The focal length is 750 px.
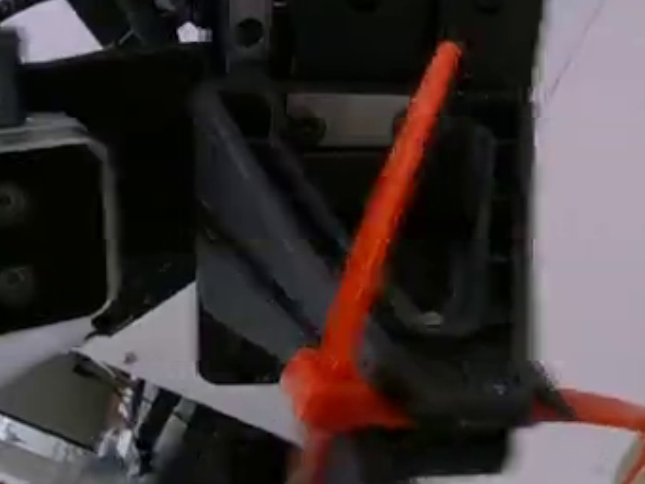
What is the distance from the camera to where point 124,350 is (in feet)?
2.905

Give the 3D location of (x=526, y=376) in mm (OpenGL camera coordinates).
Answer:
(25, -16, -94)

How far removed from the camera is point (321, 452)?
0.301ft

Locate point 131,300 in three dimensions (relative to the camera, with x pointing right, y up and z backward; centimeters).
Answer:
(-6.7, -2.1, -26.1)

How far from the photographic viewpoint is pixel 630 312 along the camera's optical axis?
56.9cm

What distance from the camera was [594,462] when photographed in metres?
0.545

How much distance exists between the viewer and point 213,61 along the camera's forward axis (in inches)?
6.26

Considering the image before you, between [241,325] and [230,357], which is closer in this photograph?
[241,325]

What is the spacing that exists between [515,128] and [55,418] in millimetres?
1937

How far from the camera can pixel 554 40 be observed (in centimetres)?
81.5

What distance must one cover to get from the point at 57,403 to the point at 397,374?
6.361 feet

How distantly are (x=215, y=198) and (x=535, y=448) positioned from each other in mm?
532

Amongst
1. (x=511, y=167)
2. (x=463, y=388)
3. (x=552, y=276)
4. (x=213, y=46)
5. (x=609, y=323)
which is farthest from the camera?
(x=552, y=276)

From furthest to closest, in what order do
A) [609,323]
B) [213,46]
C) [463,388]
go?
[609,323] → [213,46] → [463,388]

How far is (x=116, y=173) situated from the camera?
0.540 feet

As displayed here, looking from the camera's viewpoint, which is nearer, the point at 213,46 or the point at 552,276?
the point at 213,46

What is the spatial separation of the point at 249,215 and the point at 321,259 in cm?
2.2

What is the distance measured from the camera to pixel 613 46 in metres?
0.743

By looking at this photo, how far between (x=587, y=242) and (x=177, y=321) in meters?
0.466

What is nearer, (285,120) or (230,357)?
(285,120)

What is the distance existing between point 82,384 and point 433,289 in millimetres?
1864

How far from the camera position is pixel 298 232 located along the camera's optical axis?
11.5cm

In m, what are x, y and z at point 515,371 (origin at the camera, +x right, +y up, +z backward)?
(0.024, -0.016, -0.095)
